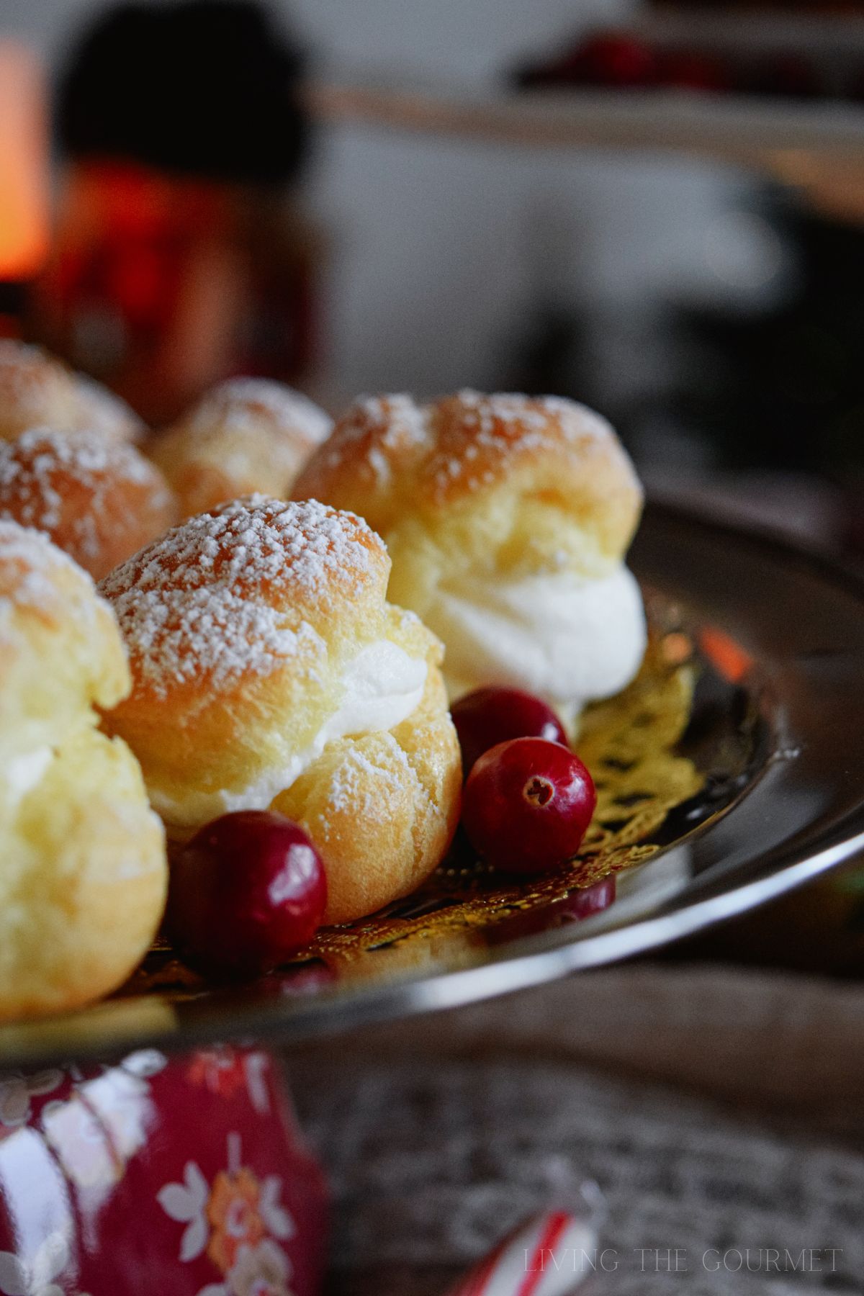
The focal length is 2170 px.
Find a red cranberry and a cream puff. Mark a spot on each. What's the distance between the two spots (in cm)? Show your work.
Red cranberry: pixel (245, 894), depth ≈ 24.3 cm
Cream puff: pixel (288, 693), depth ≈ 26.0 cm
Offset across the image ≈ 2.2 cm
Depth offset = 26.0 - 24.3 = 1.7 cm
Total distance = sqrt(offset across the image^2 + depth offset^2) = sqrt(2.2^2 + 1.7^2) = 2.8 cm
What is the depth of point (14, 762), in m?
0.237
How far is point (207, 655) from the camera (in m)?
0.258
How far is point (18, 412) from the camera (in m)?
0.367
